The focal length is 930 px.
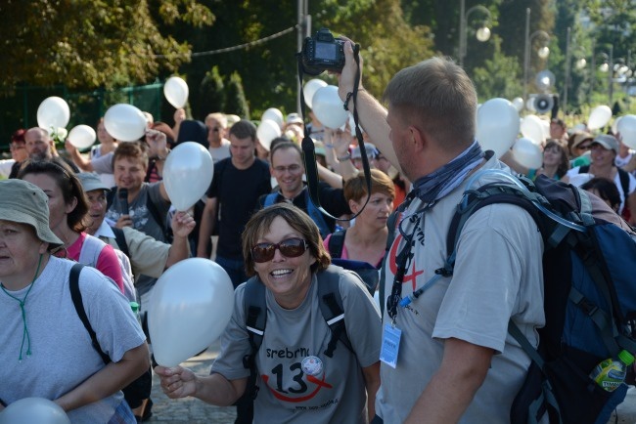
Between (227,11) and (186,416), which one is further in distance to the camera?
(227,11)

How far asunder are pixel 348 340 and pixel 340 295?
176 millimetres

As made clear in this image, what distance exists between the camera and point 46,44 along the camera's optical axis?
20031 millimetres

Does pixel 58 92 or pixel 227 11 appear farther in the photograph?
pixel 227 11

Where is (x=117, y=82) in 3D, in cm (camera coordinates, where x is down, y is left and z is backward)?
(-358, 553, -2570)

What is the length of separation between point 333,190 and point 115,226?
155 cm

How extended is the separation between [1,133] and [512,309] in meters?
21.8

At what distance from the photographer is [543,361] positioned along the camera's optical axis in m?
2.47

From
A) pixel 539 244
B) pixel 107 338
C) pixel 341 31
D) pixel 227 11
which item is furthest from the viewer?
pixel 341 31

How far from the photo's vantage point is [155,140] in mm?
8836

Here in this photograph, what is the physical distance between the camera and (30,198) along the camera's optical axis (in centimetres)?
327

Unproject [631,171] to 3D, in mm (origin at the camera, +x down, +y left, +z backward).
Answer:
(-445, -3437, -10203)

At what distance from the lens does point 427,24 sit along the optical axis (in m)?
58.0

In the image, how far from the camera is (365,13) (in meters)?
43.2

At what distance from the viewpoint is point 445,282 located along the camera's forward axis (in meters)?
2.48

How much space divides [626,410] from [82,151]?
717 inches

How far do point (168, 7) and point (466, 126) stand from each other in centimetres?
2223

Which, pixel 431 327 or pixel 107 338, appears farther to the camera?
pixel 107 338

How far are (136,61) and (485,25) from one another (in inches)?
732

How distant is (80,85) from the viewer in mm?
23906

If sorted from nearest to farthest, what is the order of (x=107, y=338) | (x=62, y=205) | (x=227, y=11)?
(x=107, y=338) → (x=62, y=205) → (x=227, y=11)

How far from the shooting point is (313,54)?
3.42 m

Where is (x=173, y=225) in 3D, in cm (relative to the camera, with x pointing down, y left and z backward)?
(7, 79, -509)
